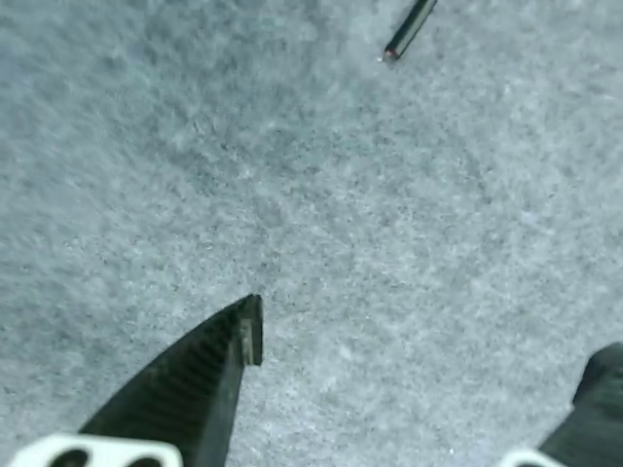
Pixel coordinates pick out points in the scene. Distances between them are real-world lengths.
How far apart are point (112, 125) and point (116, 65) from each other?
0.02 m

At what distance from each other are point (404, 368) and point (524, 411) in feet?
0.19

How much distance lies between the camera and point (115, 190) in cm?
15.7

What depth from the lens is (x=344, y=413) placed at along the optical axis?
0.19 m

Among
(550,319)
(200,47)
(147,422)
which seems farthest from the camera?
(550,319)

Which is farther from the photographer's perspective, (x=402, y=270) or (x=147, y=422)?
(x=402, y=270)

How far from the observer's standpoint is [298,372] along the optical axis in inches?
7.12

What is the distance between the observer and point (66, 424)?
0.18 meters

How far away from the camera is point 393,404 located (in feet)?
0.62

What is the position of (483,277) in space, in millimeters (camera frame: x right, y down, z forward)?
(68, 18, 170)

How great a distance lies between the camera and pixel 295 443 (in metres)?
0.19

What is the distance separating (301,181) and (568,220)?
0.10 metres

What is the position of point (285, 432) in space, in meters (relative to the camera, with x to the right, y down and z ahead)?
(-0.008, 0.086, 0.189)

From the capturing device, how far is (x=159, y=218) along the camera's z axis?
0.16 m

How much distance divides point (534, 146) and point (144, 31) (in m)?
0.14

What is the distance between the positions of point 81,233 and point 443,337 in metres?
0.14

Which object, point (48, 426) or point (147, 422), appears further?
point (48, 426)

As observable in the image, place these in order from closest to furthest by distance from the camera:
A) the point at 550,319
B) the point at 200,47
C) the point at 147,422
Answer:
the point at 147,422
the point at 200,47
the point at 550,319

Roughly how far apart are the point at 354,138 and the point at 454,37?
0.154ft

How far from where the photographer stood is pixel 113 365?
177mm

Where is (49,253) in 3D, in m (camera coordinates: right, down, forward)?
(-0.094, 0.008, 0.163)

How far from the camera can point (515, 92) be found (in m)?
0.16
